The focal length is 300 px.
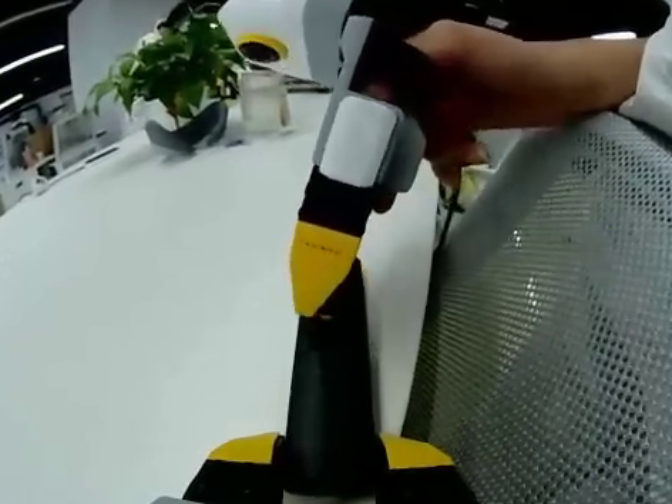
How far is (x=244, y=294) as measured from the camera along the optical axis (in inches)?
7.94

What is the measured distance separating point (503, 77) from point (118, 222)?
402 millimetres

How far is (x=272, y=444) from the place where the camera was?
3.36 inches

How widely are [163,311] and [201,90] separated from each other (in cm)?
52.1

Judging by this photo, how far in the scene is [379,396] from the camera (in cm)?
13.8

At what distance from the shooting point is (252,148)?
1.666 feet

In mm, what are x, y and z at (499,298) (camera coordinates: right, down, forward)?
(87, 23, 143)

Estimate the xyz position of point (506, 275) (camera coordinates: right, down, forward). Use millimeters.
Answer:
(93, 11, 146)

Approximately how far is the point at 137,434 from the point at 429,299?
0.21 metres

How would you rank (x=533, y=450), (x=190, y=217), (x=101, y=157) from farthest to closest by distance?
(x=101, y=157)
(x=190, y=217)
(x=533, y=450)

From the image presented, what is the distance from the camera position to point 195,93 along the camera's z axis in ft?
1.67

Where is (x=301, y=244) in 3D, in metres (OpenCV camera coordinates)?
(-0.014, -0.003, 0.125)

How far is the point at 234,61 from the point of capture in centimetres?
52.5

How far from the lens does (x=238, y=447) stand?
8.1 centimetres

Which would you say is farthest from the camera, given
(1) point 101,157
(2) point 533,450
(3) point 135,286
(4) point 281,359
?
(1) point 101,157

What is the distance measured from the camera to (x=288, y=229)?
27.1cm

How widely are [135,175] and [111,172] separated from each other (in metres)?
0.13

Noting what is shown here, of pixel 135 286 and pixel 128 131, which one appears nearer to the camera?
pixel 135 286

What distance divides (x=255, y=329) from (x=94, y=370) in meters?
0.12

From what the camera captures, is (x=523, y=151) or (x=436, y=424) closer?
(x=436, y=424)

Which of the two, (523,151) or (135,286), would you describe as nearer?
(523,151)

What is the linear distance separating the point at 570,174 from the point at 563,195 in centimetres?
1.3

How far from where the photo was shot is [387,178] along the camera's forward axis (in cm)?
12.1
